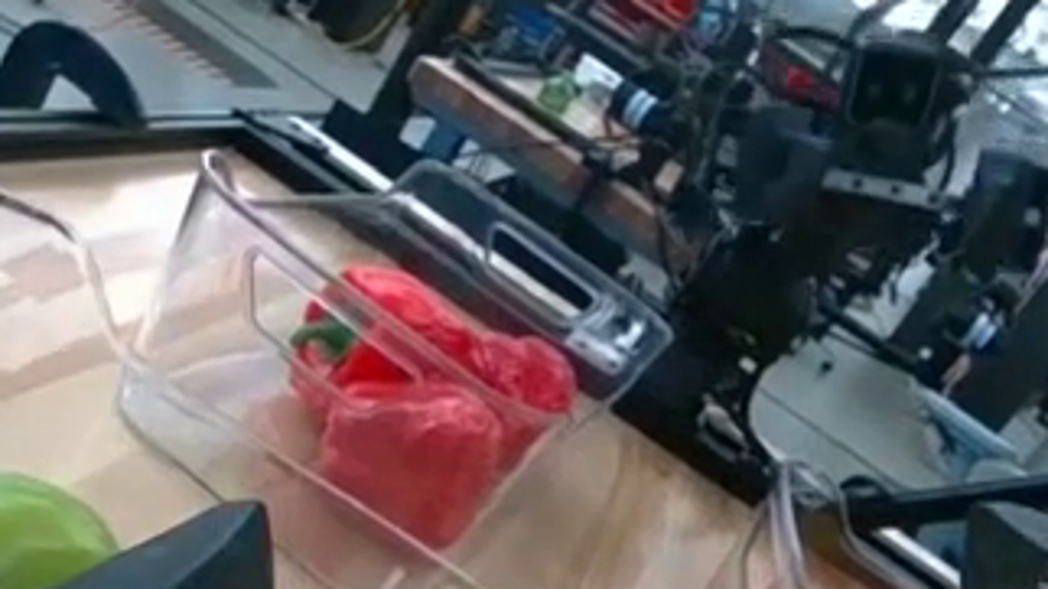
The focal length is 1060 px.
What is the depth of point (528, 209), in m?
1.789
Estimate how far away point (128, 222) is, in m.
0.558
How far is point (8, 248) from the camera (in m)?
0.467
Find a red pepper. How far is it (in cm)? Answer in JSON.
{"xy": [408, 444], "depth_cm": 41.9}
